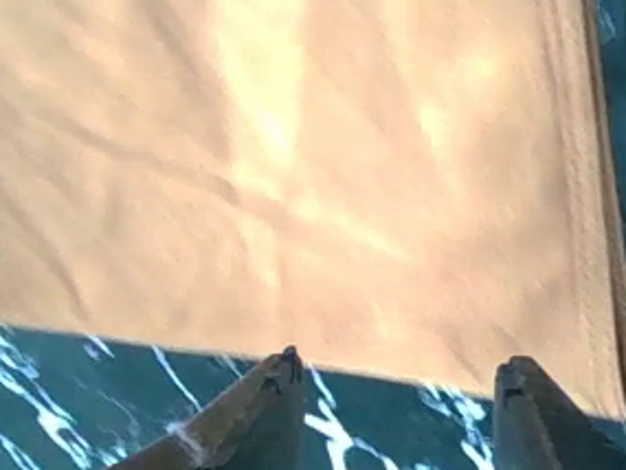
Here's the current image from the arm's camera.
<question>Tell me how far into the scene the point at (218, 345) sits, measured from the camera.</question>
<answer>287 millimetres.</answer>
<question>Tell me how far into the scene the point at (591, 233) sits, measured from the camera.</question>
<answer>195 millimetres.</answer>
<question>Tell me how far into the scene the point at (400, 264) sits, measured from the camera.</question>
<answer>229 millimetres.</answer>
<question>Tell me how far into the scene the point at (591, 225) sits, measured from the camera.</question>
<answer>193 millimetres.</answer>
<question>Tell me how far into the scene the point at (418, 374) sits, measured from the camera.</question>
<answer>254 millimetres.</answer>
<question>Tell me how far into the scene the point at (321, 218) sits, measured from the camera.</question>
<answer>231 millimetres.</answer>
